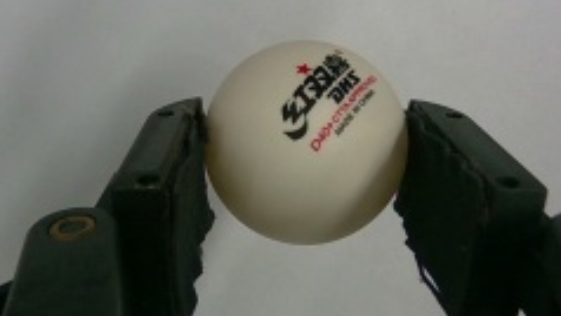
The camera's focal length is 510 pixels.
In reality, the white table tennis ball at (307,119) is 4 centimetres wide.
